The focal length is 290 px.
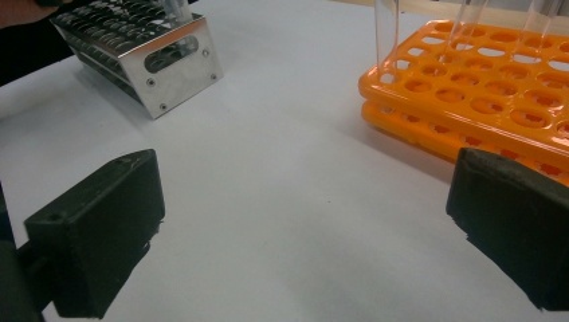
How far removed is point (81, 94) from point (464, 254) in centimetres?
46.3

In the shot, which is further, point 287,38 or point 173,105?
point 287,38

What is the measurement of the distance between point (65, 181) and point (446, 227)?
32.3 centimetres

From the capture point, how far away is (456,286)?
6.18 inches

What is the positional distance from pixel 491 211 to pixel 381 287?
0.110m

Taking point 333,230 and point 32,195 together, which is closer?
point 333,230

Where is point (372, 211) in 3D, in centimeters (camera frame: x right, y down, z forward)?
(6.0, 3.4, 19.8)

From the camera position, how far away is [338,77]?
0.318 metres

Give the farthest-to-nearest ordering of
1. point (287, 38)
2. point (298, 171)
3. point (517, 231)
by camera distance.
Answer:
point (287, 38) > point (298, 171) > point (517, 231)

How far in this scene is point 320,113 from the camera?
281 millimetres

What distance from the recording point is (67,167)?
28.8 centimetres

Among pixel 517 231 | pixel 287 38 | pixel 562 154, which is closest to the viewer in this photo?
pixel 517 231

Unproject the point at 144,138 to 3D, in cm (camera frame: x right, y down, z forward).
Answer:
(-14.4, -2.3, 30.0)

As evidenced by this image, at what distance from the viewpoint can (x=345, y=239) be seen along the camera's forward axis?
187 millimetres

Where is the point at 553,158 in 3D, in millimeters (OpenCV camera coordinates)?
(145, -1, 156)

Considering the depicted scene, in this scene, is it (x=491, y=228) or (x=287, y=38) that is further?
(x=287, y=38)

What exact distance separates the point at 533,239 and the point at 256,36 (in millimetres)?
425

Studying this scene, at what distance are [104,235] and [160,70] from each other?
0.910ft

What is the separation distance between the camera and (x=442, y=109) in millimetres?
187

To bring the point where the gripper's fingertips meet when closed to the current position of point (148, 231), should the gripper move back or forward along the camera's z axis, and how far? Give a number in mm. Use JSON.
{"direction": "back", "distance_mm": 35}

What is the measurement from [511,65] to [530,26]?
1.04 inches

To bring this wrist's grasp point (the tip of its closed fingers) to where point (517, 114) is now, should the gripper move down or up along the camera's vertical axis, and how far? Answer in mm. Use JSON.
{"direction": "up", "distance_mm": 34}

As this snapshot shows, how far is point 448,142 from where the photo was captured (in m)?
0.198

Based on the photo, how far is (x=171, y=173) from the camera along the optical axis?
0.846 ft

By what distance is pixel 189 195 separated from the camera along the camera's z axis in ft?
0.778

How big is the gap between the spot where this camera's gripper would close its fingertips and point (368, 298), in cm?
9.3

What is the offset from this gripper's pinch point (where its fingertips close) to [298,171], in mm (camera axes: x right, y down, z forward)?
(3, 2, 122)
